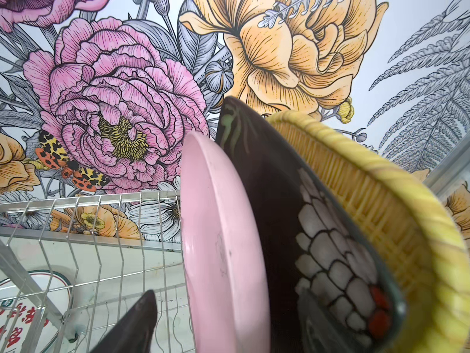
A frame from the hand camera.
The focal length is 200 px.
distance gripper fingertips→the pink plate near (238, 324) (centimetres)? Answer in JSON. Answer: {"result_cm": 1.8}
